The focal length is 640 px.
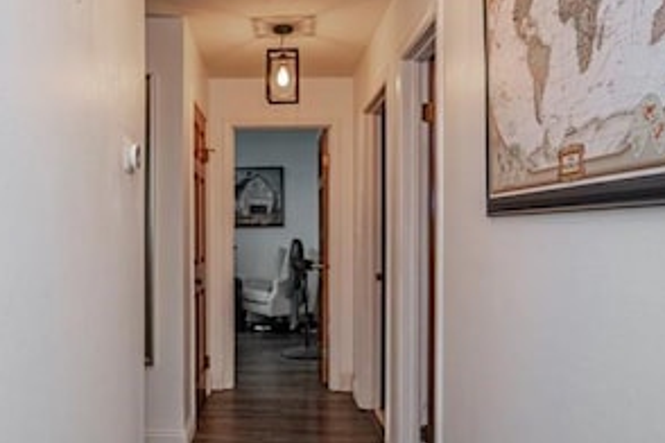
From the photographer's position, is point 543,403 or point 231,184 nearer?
point 543,403

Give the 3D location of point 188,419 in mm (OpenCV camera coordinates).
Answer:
(-860, 1183, 3687)

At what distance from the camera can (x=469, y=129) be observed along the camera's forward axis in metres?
2.11

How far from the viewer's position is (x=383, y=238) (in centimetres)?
407

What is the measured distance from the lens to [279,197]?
326 inches

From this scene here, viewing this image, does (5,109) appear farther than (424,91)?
No

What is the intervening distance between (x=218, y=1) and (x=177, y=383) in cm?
210

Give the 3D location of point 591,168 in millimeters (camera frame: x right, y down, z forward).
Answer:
(496, -99, 1266)

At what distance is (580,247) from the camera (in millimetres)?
1359

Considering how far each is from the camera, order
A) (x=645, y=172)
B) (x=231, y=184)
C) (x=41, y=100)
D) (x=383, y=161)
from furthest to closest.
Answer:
(x=231, y=184)
(x=383, y=161)
(x=41, y=100)
(x=645, y=172)

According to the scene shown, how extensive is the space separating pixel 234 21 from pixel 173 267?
148cm

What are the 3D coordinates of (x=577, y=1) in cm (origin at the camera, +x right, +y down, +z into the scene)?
(49, -44, 133)

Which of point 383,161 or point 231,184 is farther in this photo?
point 231,184

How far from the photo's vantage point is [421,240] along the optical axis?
10.3 feet

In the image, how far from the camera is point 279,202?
326 inches

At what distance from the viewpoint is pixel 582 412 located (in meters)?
1.33

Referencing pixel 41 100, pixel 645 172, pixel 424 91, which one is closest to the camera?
pixel 645 172

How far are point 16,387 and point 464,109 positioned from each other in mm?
1581

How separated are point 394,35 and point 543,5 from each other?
1.95 m

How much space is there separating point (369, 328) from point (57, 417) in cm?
313

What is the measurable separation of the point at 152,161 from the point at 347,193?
1727mm

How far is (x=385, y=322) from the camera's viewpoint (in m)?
3.92

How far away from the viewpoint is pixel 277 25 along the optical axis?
3.83 meters
